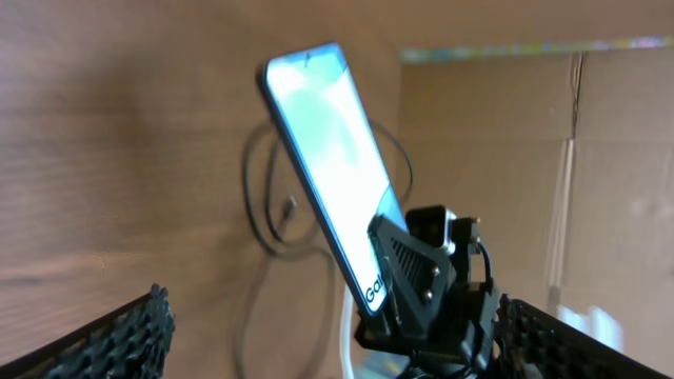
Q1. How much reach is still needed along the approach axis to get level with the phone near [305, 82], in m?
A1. 0.126 m

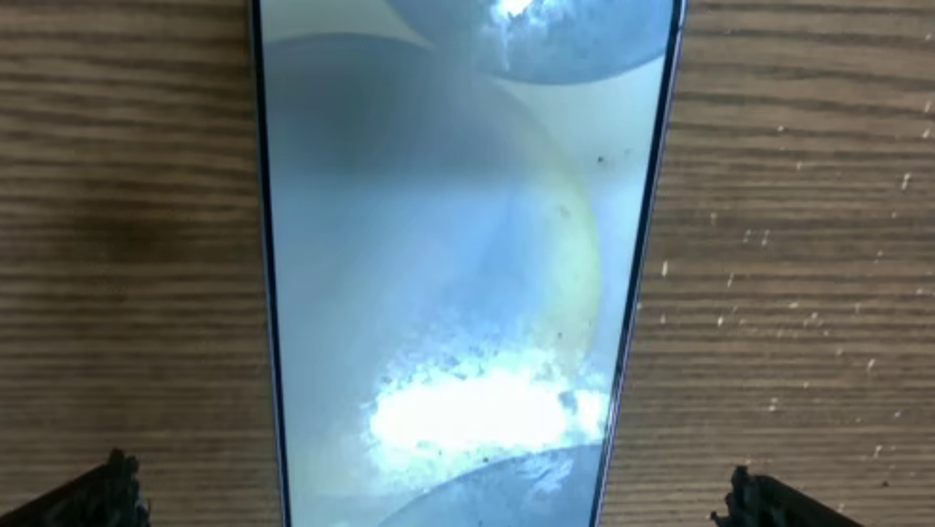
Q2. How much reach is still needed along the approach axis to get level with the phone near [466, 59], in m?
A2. 0.043 m

